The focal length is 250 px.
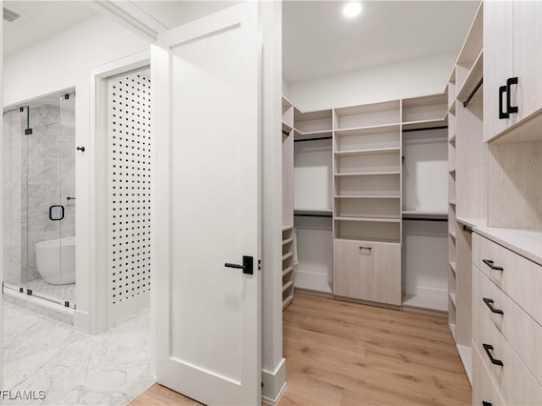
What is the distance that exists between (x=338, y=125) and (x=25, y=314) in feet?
13.7

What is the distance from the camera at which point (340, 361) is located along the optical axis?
77.7 inches

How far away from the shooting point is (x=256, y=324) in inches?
54.2

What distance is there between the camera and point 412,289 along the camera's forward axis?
3091mm

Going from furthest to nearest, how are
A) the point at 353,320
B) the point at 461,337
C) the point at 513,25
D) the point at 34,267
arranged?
1. the point at 34,267
2. the point at 353,320
3. the point at 461,337
4. the point at 513,25

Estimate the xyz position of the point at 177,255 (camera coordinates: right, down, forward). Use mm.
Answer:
(-603, 344, 1669)

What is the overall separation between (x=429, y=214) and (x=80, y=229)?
3.61 metres

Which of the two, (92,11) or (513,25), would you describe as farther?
(92,11)

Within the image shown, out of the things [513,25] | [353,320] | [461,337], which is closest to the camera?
[513,25]

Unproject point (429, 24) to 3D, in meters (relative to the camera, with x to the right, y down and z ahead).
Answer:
(1.57, -1.76, 2.38)

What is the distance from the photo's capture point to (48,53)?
2715mm

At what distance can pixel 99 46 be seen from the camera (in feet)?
7.69

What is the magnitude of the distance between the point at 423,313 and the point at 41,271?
14.4 ft

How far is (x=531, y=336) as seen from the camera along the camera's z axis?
0.74 meters

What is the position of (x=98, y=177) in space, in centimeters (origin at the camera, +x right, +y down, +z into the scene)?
(-155, -23, 237)

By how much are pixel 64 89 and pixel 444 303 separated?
4.62 meters

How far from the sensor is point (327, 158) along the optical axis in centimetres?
360

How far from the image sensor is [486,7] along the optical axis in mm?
1267

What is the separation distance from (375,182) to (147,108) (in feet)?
9.42

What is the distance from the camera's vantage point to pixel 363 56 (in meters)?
3.02

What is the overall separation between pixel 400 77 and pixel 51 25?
383 cm

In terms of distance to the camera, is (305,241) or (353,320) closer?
(353,320)
